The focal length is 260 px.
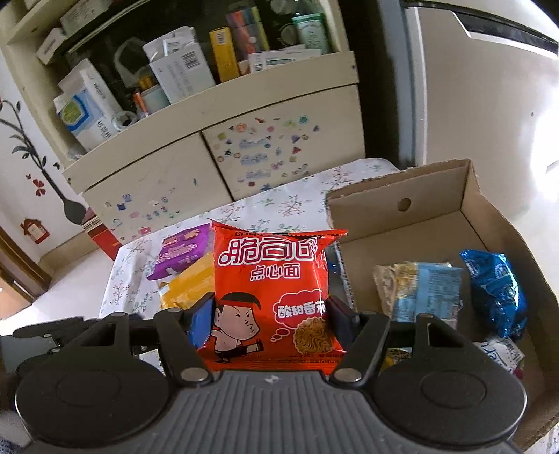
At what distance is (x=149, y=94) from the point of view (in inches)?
12.80

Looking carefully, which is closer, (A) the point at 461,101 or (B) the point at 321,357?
(B) the point at 321,357

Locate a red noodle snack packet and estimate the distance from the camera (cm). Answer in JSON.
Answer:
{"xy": [275, 297], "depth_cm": 11.9}

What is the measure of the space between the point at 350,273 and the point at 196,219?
30.0cm

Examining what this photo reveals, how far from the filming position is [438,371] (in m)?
0.050

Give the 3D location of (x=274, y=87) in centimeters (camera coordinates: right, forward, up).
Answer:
(0.1, 33.5, 22.2)

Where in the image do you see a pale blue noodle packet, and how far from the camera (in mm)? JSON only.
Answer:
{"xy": [423, 290], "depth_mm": 189}

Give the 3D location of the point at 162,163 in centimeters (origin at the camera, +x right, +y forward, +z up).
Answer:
(-18.1, 38.2, 12.1)

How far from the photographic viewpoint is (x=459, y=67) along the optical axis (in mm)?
239

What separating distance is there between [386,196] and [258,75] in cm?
24.5

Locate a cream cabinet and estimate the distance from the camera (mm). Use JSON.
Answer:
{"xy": [220, 162], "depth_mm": 403}

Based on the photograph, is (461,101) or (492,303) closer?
(492,303)

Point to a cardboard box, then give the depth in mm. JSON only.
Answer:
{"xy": [412, 206], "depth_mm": 269}

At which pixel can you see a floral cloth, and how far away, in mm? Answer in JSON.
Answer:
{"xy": [279, 206], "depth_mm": 409}

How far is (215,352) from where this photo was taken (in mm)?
112

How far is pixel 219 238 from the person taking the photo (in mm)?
142

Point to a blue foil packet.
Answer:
(495,290)

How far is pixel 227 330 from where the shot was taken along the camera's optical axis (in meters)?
0.114

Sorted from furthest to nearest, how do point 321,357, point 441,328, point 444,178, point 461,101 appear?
point 461,101 → point 444,178 → point 321,357 → point 441,328

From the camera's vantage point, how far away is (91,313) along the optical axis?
0.754 meters

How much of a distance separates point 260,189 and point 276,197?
0.135 feet

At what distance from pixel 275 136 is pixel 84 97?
0.330 meters

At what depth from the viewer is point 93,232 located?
623mm
